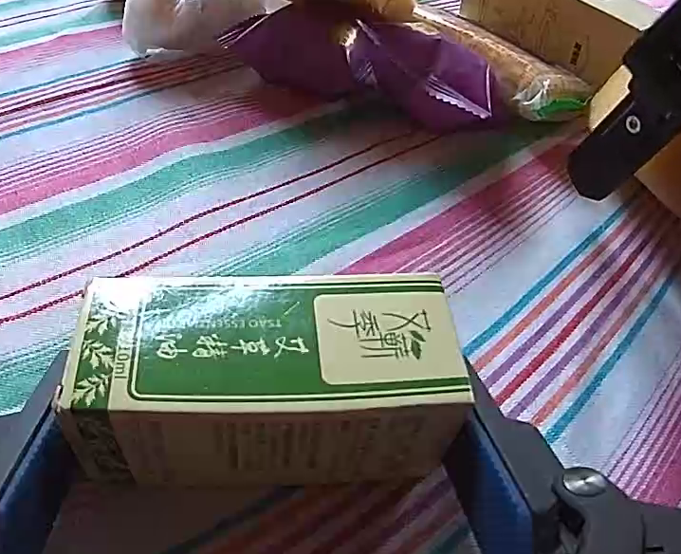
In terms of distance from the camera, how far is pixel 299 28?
0.208 metres

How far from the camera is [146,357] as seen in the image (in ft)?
0.304

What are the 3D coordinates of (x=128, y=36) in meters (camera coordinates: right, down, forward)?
(-0.086, -0.098, 0.214)

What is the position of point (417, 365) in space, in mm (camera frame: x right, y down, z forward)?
(13, 15, 98)

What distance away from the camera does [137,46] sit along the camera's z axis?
0.214m

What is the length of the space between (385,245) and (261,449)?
8.6 centimetres

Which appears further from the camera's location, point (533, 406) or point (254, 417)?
point (533, 406)

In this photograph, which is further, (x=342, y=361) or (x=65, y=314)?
(x=65, y=314)

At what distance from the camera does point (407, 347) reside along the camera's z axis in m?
0.100

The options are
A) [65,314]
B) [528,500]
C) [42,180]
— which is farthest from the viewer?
[42,180]

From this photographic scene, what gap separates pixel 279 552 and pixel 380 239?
0.312ft

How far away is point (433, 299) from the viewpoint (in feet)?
0.356

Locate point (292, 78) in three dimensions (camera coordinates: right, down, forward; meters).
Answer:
(-0.018, -0.077, 0.218)

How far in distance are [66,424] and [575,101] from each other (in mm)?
218

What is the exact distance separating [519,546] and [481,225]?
0.398 ft

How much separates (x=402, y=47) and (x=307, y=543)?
162mm

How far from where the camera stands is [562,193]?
20.4 cm

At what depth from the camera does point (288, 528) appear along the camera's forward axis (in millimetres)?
107

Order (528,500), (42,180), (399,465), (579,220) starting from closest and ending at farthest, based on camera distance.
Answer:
(528,500) < (399,465) < (42,180) < (579,220)

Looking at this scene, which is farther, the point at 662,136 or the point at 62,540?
the point at 662,136

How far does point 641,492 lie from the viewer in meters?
0.124

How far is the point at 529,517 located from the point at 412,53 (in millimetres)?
163

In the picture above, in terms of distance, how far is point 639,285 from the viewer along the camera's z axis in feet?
0.575
